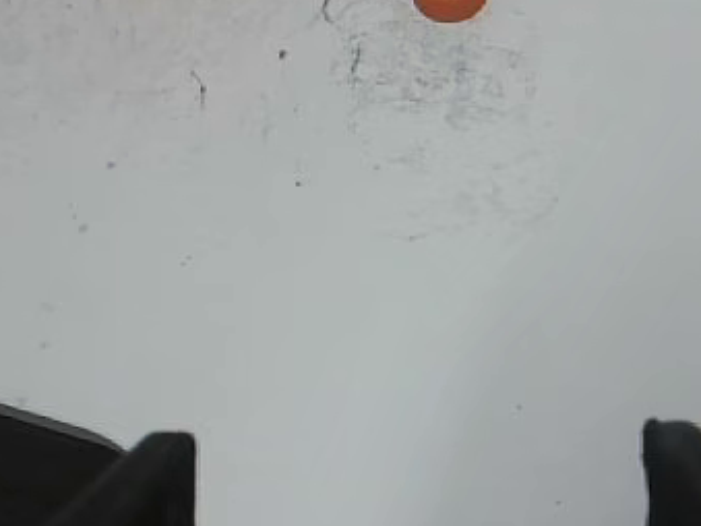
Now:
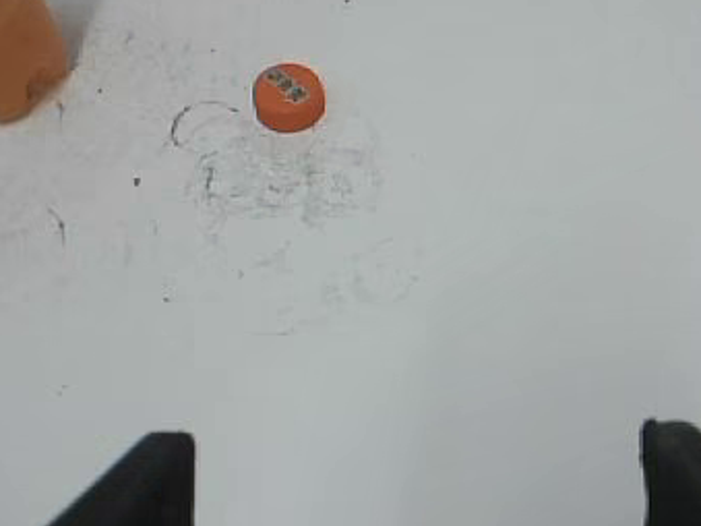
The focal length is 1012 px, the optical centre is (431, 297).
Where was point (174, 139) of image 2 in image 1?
[325, 13]
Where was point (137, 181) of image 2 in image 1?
[283, 53]
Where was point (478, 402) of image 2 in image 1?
[604, 342]
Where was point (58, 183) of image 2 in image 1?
[204, 44]
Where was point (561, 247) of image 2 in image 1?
out of view
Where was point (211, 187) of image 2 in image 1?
[357, 71]
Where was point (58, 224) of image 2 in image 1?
[200, 88]
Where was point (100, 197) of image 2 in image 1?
[243, 66]
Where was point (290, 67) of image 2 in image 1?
out of view
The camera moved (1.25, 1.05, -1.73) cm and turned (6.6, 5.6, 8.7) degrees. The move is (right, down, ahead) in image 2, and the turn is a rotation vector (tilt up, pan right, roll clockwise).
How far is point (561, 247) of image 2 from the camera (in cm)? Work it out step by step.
Match in image 1: out of view, so can't triangulate
Depth ≈ 39.0 cm
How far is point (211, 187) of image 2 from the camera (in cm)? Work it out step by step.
Match in image 1: (357, 71)
Lens distortion: small
With the camera's turn undone = (357, 71) rotated by (-6.6, -5.6, -8.7) degrees = (234, 209)
Disparity in x = 234 − 211 = 23 px
Pixels from centre = 234 − 431 = -197 px
Depth = (focal length × move right − pixels from centre × move ahead) / disparity = (1012 × 1.25 − (-197) × (-1.73)) / 23 = (1265 − 340.81) / 23 = 924.19 / 23 = 40.2 cm
